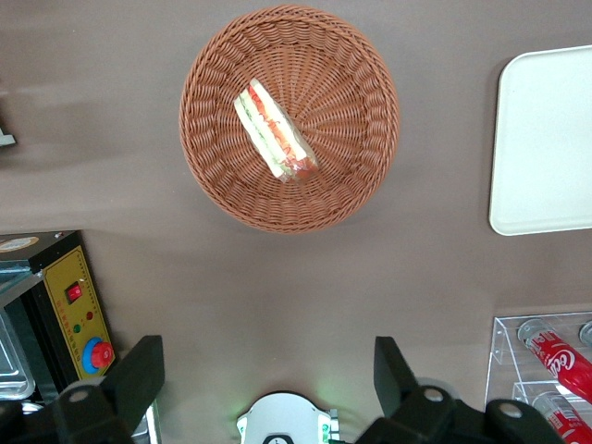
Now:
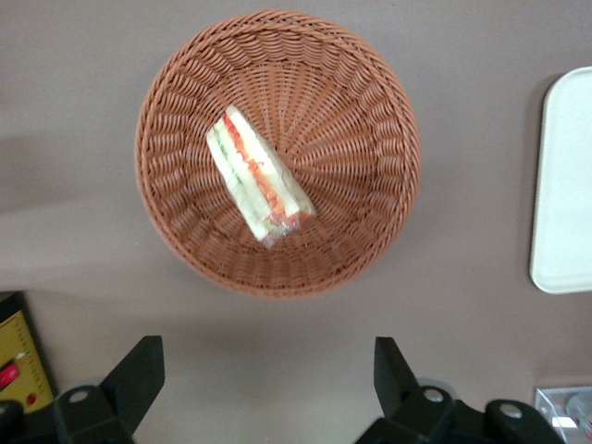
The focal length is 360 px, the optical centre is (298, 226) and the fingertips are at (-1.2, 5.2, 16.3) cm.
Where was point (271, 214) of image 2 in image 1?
[286, 158]
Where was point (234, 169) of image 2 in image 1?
[257, 127]
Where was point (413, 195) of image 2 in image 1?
[394, 151]
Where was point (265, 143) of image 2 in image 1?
[281, 108]
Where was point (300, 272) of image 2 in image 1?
[305, 213]
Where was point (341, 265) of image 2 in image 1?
[338, 207]
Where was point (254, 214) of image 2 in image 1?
[273, 158]
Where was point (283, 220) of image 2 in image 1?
[295, 163]
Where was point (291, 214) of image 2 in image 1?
[301, 159]
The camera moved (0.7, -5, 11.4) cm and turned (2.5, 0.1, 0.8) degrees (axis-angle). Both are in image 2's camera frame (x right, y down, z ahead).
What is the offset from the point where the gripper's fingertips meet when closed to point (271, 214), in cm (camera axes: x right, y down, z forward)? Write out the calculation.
Same point in image 1: (286, 158)
Lens distortion: small
With the camera's turn undone = (286, 158) rotated by (-2.5, -0.1, -0.8) degrees = (285, 174)
Shift in y = 174 - 214 = -40 px
Pixels from centre = 174 - 226 = -52 px
Depth = (focal length * move down - pixels from centre * move ahead) / shift = (360 * (-5) - (-52) * 11.4) / (-40) = (-1800 - (-592.8)) / (-40) = -1207.2 / (-40) = 30.2 cm
Right of the camera = (x - centre x) * depth / focal length = (271 - 298) * 30.2 / 360 = -2.3 cm
Down from the camera = (y - centre y) * depth / focal length = (214 - 226) * 30.2 / 360 = -1.0 cm
Offset = (right, down, depth) - fingertips = (-2.3, -1.0, 30.2) - (-1.2, 5.2, 16.3) = (-1.1, -6.2, 13.9) cm
Is that point where the fingertips would close? no
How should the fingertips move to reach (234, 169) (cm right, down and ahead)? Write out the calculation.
Same point in image 1: (257, 127)
Lens distortion: small
With the camera's turn undone = (257, 127) rotated by (-2.5, -0.1, -0.8) degrees = (256, 144)
Shift in y = 144 - 169 = -25 px
Pixels from centre = 144 - 226 = -82 px
Depth = (focal length * move down - pixels from centre * move ahead) / shift = (360 * (-5) - (-82) * 11.4) / (-25) = (-1800 - (-934.8)) / (-25) = -865.2 / (-25) = 34.6 cm
Right of the camera = (x - centre x) * depth / focal length = (234 - 298) * 34.6 / 360 = -6.2 cm
Down from the camera = (y - centre y) * depth / focal length = (169 - 226) * 34.6 / 360 = -5.5 cm
Offset = (right, down, depth) - fingertips = (-6.2, -5.5, 34.6) - (-1.2, 5.2, 16.3) = (-5.0, -10.7, 18.3) cm
Is that point where the fingertips would close? no
